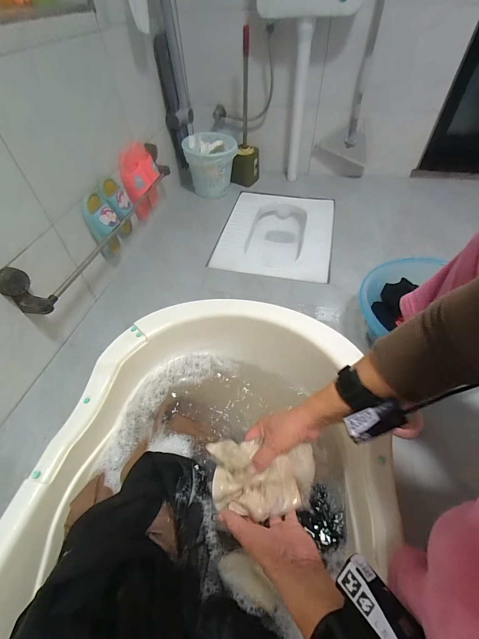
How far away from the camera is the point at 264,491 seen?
17.64 inches

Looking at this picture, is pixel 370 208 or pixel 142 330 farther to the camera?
pixel 370 208

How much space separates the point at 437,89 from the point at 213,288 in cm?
132.0

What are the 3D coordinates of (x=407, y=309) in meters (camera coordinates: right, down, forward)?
(0.303, -0.018, 0.525)

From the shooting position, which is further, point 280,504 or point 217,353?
point 217,353

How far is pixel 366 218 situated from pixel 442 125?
56.5 centimetres

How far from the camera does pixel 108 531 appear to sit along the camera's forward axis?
0.410 metres

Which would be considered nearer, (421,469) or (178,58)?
(421,469)

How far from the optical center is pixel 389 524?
1.255ft

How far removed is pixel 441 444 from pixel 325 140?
131.0cm

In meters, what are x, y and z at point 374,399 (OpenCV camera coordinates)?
(0.178, 0.105, 0.383)

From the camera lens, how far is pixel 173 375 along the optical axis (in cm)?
61.0

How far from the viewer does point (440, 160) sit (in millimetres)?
1387

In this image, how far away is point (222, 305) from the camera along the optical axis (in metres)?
0.628

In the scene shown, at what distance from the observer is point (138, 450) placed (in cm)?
51.8

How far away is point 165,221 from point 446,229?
45.42 inches

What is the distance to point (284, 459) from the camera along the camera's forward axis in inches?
17.67

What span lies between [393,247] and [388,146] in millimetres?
545

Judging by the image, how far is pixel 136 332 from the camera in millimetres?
587

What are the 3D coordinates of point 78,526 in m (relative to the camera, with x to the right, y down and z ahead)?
(-0.221, 0.284, 0.400)

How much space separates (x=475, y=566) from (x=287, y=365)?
0.457 m

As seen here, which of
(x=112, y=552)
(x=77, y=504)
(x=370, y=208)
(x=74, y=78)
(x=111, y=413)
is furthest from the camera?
(x=370, y=208)

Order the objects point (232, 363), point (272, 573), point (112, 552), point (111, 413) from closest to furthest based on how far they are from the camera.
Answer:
point (272, 573) → point (112, 552) → point (111, 413) → point (232, 363)
